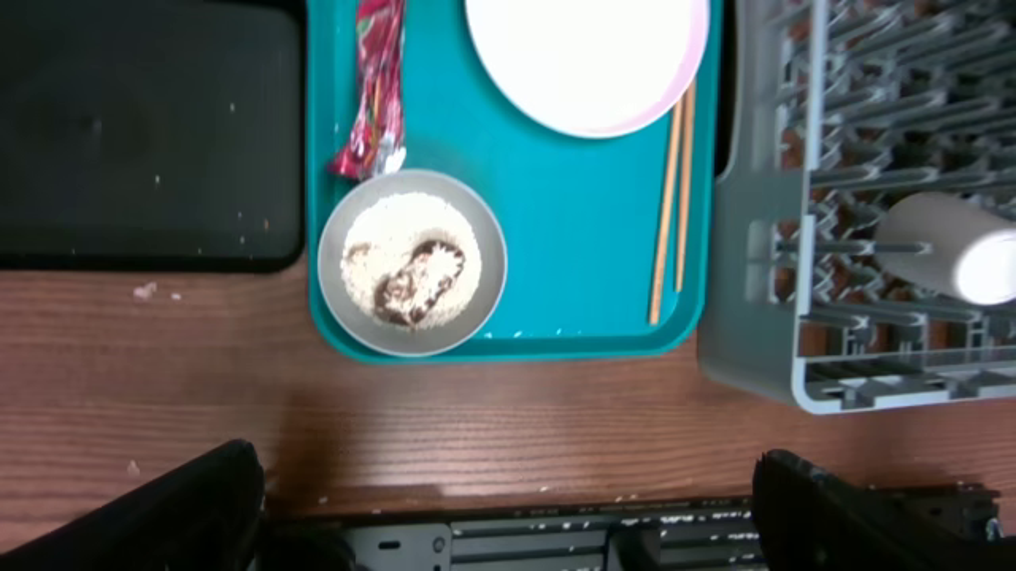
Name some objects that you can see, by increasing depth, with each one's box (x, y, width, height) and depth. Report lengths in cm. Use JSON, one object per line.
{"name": "black tray", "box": [0, 0, 306, 271], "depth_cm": 32.7}
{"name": "red snack wrapper", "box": [329, 0, 76, 179], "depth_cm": 32.9}
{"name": "gray bowl", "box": [318, 170, 188, 187], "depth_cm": 34.3}
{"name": "white cup", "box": [875, 192, 141, 113], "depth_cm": 35.2}
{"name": "gray dish rack", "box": [698, 0, 318, 414], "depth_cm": 36.8}
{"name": "white plate", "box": [465, 0, 243, 138], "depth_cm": 38.9}
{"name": "teal tray", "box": [306, 0, 416, 363], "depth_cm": 40.2}
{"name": "wooden chopstick", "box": [649, 100, 35, 225], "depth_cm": 41.7}

